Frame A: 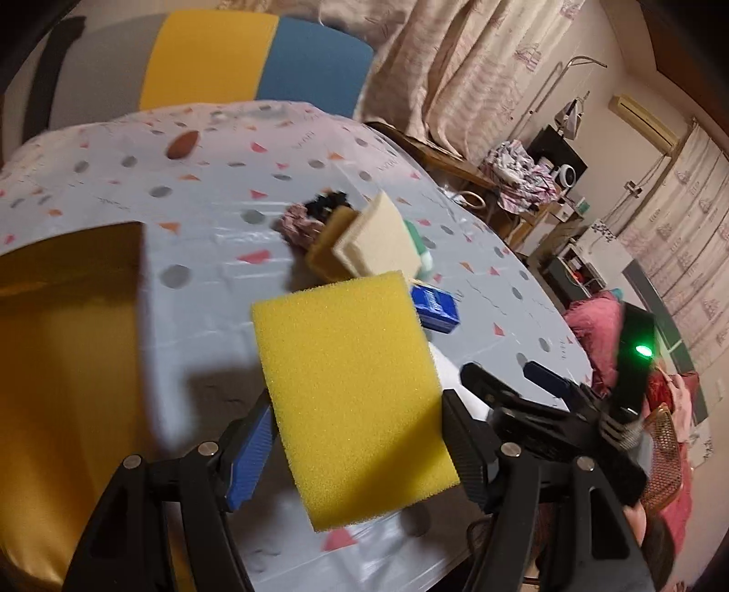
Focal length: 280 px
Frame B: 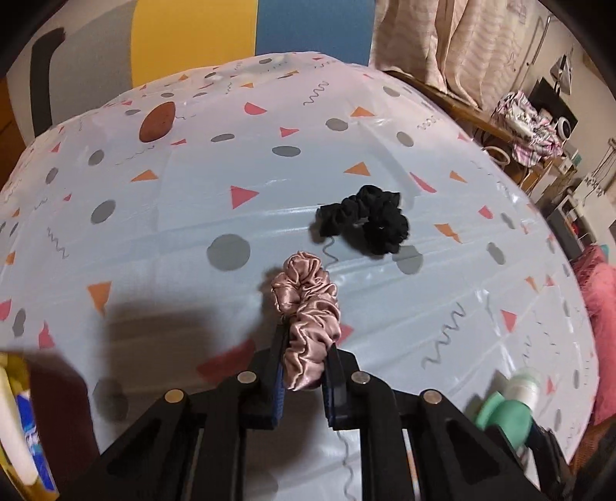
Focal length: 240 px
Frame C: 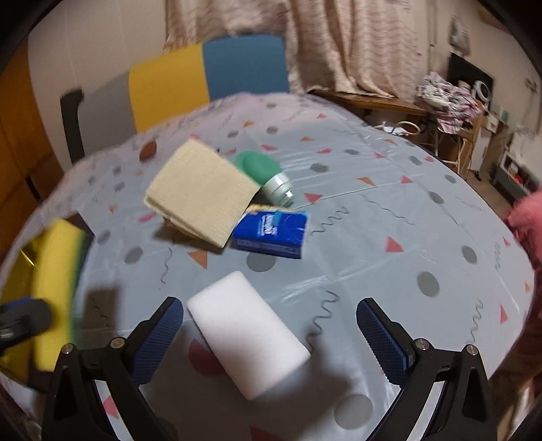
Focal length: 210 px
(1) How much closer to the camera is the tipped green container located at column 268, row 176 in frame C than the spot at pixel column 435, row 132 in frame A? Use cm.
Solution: 79 cm
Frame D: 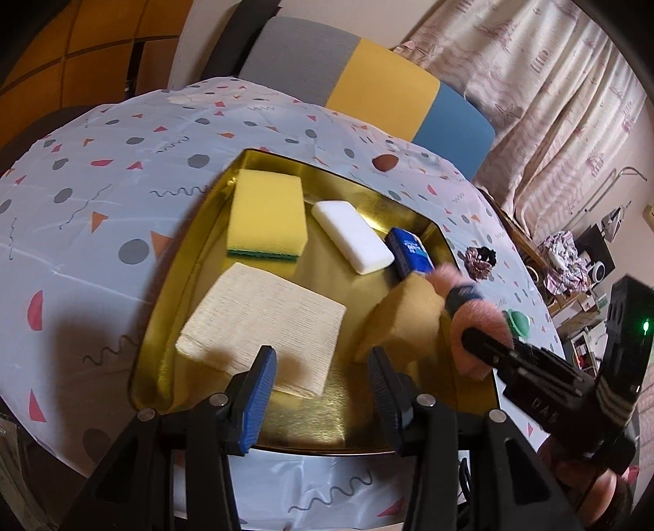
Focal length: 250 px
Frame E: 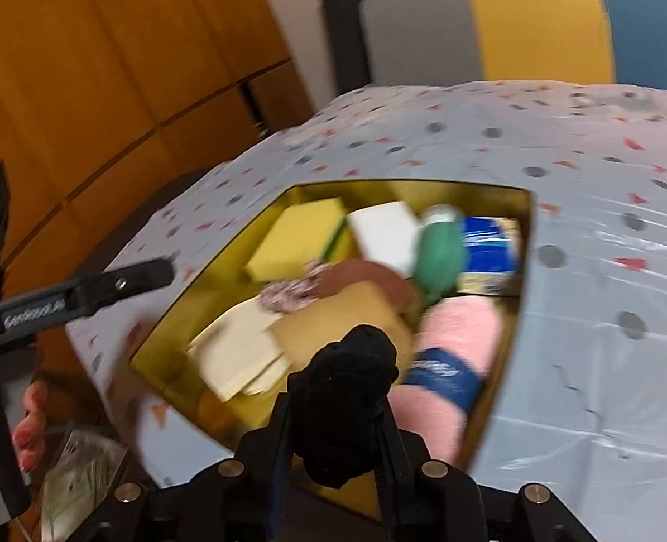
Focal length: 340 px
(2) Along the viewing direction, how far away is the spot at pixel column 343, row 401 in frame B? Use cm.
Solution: 7 cm
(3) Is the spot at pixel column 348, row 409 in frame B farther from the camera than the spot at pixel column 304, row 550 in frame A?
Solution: no
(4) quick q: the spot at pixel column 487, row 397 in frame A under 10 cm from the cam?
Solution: no
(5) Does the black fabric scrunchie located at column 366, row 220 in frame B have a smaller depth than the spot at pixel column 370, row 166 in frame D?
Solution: yes
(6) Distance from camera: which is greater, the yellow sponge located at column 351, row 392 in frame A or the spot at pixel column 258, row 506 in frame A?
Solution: the spot at pixel column 258, row 506 in frame A
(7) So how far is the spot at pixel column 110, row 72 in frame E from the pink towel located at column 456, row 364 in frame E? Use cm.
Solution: 118 cm
